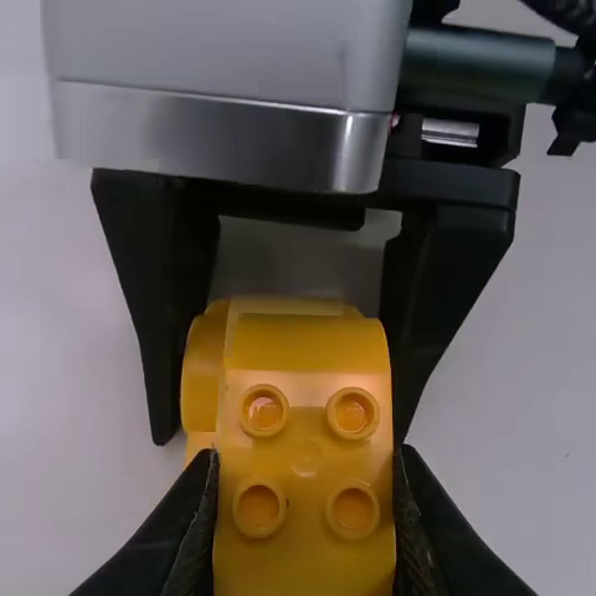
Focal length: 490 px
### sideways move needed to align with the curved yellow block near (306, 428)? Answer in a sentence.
To be in line with the curved yellow block near (306, 428), the fingertips should slide 0.3 cm to the right.

